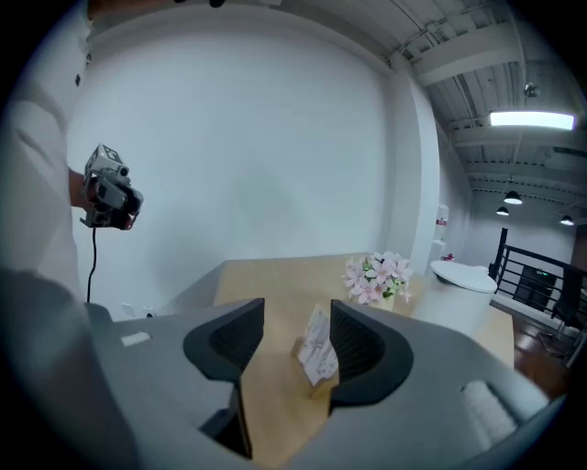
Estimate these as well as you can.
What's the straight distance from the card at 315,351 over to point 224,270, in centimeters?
55.2 cm

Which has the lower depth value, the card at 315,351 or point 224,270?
the card at 315,351

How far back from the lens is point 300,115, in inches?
26.7 in

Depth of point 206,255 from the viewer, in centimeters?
66.6 cm

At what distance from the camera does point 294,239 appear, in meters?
0.810 m

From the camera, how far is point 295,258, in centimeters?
80.9 cm

